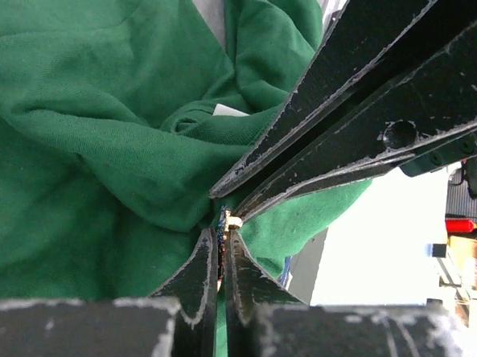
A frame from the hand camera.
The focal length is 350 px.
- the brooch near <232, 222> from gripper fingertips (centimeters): 2
